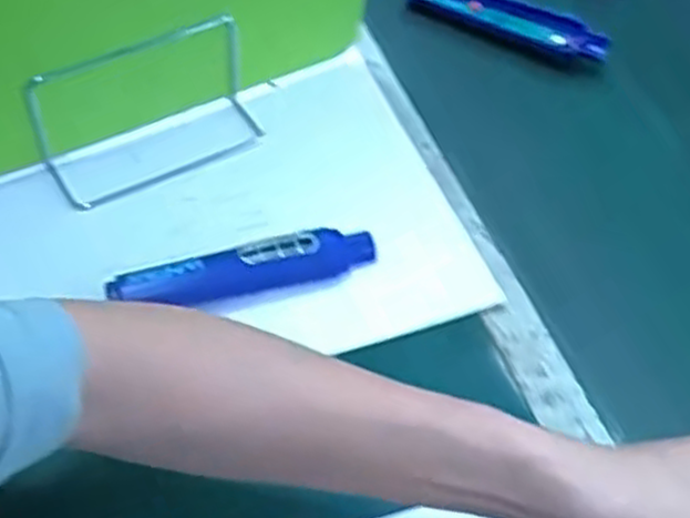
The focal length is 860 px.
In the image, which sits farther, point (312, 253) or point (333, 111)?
point (333, 111)

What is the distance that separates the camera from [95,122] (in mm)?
651

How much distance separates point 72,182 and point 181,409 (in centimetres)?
28.5

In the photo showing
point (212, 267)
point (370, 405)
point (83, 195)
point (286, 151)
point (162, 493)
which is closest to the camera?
point (370, 405)

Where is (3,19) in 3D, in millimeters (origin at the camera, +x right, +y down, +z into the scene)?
(-189, -132, 479)

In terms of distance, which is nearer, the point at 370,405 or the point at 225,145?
the point at 370,405

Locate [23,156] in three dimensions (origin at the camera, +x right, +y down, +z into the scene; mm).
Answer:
(-234, -74, 622)

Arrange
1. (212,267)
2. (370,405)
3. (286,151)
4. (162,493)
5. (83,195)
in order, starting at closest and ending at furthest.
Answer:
1. (370,405)
2. (162,493)
3. (212,267)
4. (83,195)
5. (286,151)

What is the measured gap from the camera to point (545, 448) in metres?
0.364

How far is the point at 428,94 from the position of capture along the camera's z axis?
815 mm

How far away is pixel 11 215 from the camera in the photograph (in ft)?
1.905

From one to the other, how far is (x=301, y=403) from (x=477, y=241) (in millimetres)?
269

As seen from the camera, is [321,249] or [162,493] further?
[321,249]

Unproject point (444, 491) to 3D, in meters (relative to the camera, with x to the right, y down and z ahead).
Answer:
(0.044, 0.103, 0.373)

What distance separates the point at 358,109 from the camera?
2.177ft

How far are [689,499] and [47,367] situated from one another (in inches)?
10.72

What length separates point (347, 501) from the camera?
1.525 ft

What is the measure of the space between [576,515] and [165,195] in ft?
1.195

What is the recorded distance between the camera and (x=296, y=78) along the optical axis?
672 mm

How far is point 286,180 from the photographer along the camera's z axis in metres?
0.643

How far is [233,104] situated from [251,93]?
0.062 ft

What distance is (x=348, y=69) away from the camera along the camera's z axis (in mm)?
682
